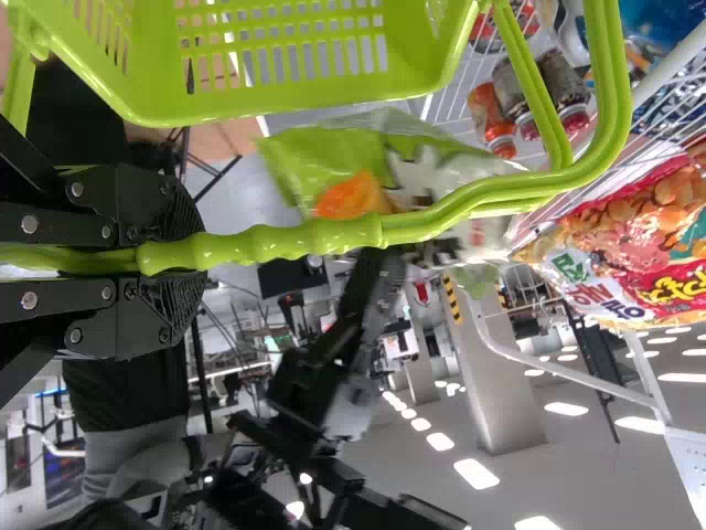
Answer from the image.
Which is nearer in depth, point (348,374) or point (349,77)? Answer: point (348,374)
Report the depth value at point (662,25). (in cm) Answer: roughly 37.5 centimetres
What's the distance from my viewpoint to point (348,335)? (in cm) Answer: roughly 30.2 centimetres
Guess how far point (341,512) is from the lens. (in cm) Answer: roughly 27.2 centimetres
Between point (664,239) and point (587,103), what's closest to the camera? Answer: point (664,239)
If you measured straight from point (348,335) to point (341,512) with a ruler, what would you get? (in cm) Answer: roughly 11.2 centimetres
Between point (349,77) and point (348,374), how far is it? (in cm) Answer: roughly 23.0 centimetres
